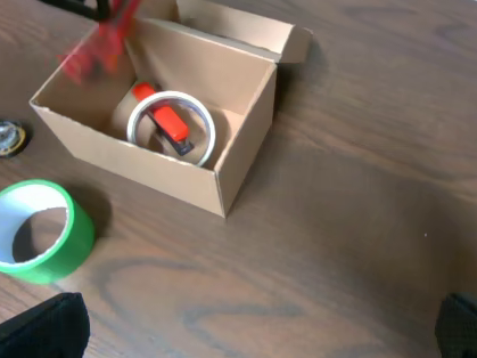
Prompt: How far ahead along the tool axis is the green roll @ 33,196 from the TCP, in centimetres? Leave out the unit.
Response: 25.6

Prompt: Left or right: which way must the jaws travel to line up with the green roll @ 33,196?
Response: left

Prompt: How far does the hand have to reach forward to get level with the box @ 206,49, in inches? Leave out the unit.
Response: 13.2

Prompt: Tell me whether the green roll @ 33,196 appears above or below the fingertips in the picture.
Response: above

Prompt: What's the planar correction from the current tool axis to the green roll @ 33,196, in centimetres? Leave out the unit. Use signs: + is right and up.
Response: -22.8, -9.2

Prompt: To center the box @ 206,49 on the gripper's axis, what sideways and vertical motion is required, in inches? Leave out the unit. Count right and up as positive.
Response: -2.3, 1.6

